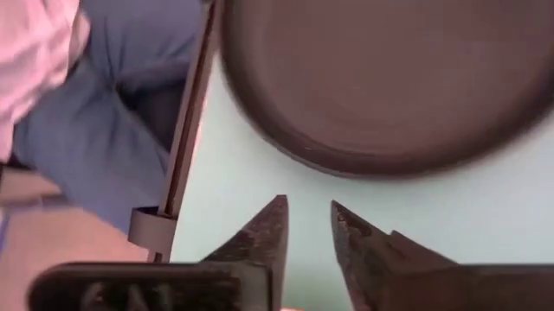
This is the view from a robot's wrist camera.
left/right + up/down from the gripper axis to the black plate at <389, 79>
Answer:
0.057 m to the right, 0.040 m up.
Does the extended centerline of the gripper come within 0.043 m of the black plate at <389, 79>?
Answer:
No.
